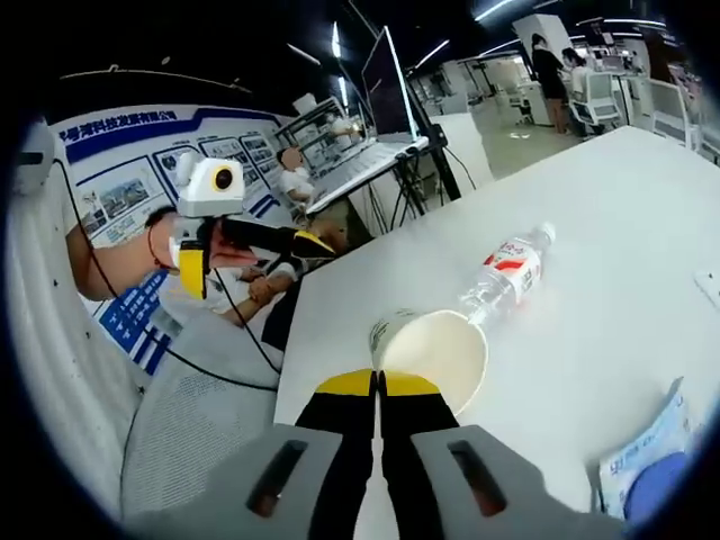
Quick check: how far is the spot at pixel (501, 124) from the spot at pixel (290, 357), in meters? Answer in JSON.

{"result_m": 4.932}

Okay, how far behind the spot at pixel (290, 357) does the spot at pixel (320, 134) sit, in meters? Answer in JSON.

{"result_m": 3.888}

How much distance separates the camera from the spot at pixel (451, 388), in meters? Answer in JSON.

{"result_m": 0.114}

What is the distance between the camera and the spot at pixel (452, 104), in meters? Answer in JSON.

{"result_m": 2.152}

